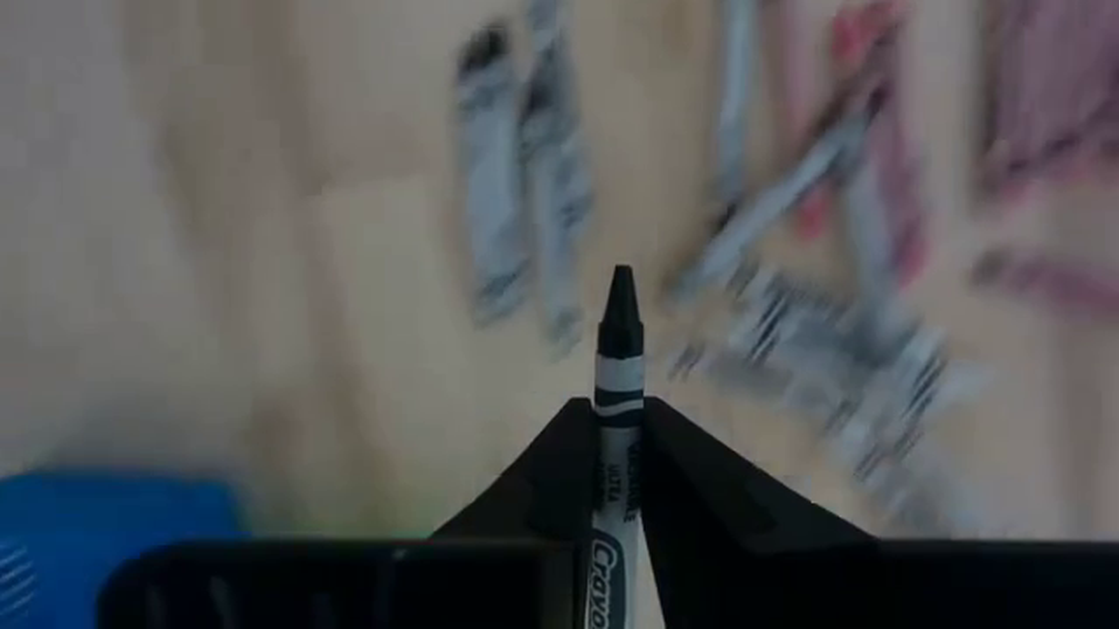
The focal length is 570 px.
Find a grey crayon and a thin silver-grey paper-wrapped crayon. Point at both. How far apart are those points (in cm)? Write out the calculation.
Grey crayon: pixel (542, 149), depth ≈ 18.8 cm
Thin silver-grey paper-wrapped crayon: pixel (486, 102), depth ≈ 18.6 cm
Gap in the image plane ≈ 2.4 cm
Depth gap = 18.8 − 18.6 = 0.2 cm
Total distance = √(gap in the image plane² + depth gap²) = √(2.4² + 0.2²) = 2.4 cm
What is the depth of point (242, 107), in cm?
19.0
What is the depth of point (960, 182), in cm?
18.7
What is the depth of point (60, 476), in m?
0.218
